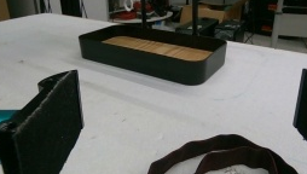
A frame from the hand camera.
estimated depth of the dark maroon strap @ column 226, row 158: 7 inches
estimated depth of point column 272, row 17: 102 inches
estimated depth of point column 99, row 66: 14 inches
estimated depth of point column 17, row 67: 14 inches
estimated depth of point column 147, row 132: 9 inches
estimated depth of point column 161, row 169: 7 inches
